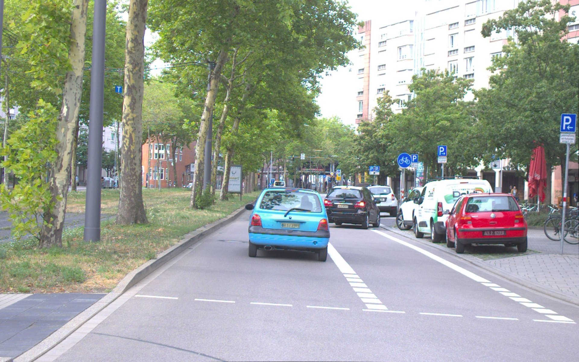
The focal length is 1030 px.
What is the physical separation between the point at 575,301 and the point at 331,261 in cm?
530

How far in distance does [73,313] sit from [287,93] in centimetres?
6328

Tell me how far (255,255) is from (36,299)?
859cm

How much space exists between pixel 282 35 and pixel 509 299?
30528mm

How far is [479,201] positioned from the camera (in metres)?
24.5

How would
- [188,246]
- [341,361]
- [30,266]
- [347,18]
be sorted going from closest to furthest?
[341,361] → [30,266] → [188,246] → [347,18]

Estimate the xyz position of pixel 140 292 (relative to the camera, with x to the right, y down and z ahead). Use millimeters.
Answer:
(-1927, 1497, 13501)

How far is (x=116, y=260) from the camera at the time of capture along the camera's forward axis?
16244 millimetres

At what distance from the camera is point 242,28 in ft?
143

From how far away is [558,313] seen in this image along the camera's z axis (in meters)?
14.0

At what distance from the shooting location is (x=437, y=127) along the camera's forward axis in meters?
55.0

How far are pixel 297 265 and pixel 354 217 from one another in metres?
19.5

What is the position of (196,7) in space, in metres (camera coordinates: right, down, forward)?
(-3.56, -6.59, 40.48)

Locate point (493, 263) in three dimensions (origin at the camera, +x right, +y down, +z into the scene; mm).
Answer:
(4414, 1822, 22110)

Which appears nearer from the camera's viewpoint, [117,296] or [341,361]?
[341,361]

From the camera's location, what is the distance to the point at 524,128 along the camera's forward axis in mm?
38333

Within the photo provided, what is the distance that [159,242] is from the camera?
2027 centimetres

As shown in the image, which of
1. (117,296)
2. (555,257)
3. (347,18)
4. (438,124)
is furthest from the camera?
(438,124)

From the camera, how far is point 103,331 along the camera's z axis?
10129mm

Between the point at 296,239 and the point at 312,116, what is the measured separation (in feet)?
188

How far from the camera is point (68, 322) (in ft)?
34.4

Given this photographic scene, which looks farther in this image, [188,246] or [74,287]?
[188,246]

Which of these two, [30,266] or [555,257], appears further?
[555,257]
